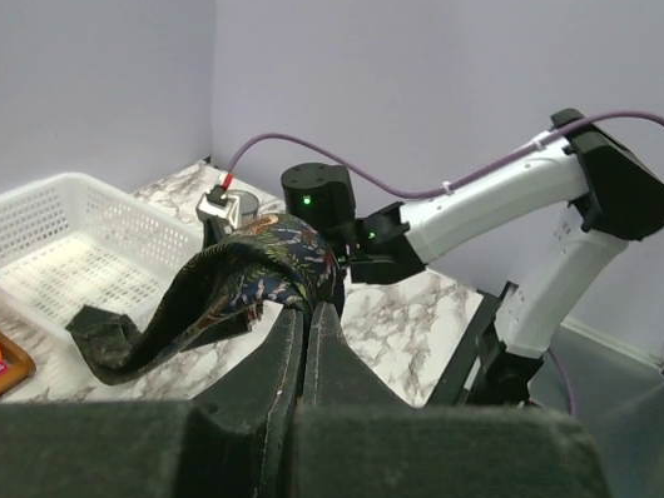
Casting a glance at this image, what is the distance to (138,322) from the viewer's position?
0.656 metres

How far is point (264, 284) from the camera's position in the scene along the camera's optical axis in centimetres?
14.6

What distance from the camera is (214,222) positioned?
1.573 feet

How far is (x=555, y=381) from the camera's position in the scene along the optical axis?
786 mm

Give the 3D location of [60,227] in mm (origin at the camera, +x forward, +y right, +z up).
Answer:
(857, -477, 39)

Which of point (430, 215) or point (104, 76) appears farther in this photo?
point (104, 76)

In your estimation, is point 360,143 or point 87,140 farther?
point 360,143

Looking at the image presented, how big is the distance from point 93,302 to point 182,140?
46.3 centimetres

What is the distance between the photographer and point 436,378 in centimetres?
75.1

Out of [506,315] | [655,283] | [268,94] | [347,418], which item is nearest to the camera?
[347,418]

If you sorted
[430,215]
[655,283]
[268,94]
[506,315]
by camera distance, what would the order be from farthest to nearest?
1. [268,94]
2. [655,283]
3. [506,315]
4. [430,215]

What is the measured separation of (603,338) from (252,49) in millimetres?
872

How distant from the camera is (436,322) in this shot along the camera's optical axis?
2.790 feet

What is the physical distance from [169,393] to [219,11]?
0.755 metres

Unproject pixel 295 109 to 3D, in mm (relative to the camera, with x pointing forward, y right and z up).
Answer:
(1015, -77, 289)

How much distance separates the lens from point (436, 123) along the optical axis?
2.886 ft

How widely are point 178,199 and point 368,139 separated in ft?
1.350

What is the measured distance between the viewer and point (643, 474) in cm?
66.9

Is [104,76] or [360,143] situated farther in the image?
[360,143]

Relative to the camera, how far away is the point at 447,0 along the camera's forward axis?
0.779 meters

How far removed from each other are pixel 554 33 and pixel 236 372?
31.85 inches

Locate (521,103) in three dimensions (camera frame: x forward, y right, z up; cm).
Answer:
(79.8, 31.0, 23.8)

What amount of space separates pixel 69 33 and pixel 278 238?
0.775 m
